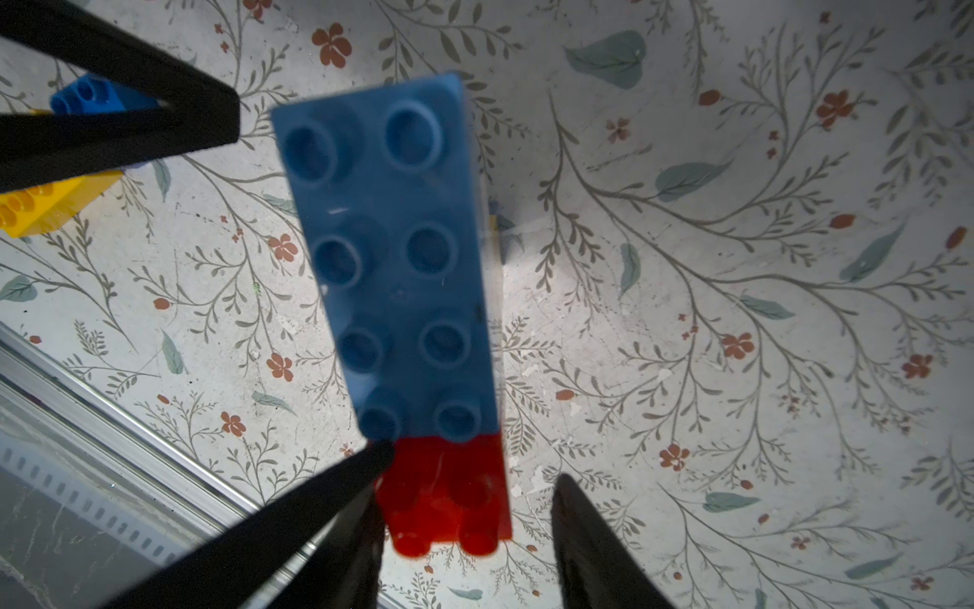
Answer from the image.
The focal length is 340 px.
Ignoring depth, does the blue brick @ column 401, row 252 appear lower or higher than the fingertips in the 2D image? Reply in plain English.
The blue brick @ column 401, row 252 is higher in the 2D image.

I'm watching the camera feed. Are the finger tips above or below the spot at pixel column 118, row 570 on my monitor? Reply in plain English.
The finger tips appear above the spot at pixel column 118, row 570 in the photo.

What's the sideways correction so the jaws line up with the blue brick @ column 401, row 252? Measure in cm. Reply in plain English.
The off-center distance of the blue brick @ column 401, row 252 from the gripper centerline is 1.3 cm left.

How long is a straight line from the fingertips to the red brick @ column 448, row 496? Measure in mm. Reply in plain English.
Distance from the claw tips to the red brick @ column 448, row 496 is estimated at 19 mm.

